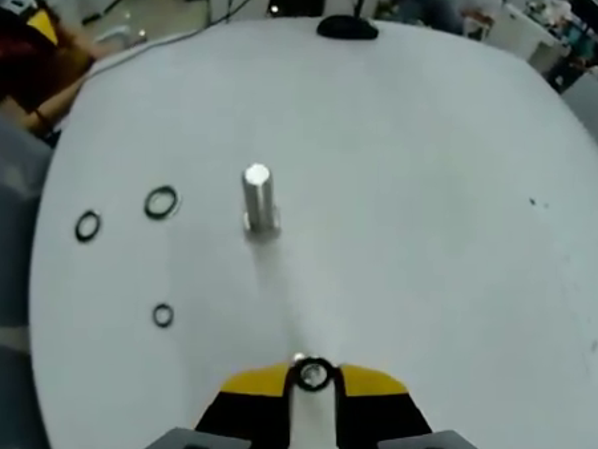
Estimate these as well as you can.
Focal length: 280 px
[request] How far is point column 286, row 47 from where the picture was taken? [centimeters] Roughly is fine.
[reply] It's about 38 cm away.
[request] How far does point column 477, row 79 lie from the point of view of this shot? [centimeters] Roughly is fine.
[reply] Roughly 41 cm from the viewpoint.
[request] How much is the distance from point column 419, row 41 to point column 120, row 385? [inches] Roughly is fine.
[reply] 27 in
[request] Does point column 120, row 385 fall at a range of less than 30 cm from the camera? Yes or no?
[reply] Yes
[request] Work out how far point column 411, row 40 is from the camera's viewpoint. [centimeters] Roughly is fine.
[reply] It's about 45 cm away.
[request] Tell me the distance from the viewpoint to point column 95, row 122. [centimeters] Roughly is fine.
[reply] 28 cm.
